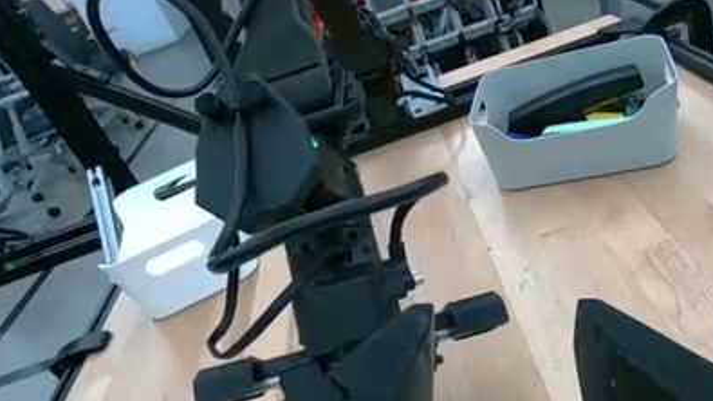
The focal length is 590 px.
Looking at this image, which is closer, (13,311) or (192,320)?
(192,320)

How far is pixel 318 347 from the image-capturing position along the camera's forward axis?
0.30 m

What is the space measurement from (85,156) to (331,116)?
54.9 cm

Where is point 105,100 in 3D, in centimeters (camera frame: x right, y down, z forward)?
(-29.5, -11.9, 75.5)

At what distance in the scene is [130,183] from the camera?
0.82 m

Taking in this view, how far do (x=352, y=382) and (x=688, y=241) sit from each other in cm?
43.8

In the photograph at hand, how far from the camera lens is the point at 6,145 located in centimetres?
387.8

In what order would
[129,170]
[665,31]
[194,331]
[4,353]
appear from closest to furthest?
[194,331] → [665,31] → [129,170] → [4,353]

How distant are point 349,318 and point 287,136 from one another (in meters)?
0.10

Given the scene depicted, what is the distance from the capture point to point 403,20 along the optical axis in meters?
2.34

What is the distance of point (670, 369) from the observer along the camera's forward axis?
0.227 feet

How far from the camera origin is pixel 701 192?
46.3 centimetres

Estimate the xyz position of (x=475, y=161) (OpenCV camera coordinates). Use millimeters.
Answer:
(138, -45, 663)

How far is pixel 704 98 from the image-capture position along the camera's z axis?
0.58 metres

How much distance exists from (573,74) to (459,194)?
0.585 ft

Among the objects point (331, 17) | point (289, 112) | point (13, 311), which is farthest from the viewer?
point (13, 311)

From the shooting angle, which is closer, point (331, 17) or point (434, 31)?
point (331, 17)

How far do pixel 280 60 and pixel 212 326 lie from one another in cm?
32.4

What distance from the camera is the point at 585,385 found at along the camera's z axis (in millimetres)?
93

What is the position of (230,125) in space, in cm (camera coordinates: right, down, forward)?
(-6.1, -3.7, 30.6)

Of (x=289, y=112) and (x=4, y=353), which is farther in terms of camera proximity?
(x=4, y=353)

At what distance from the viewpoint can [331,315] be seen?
0.962ft
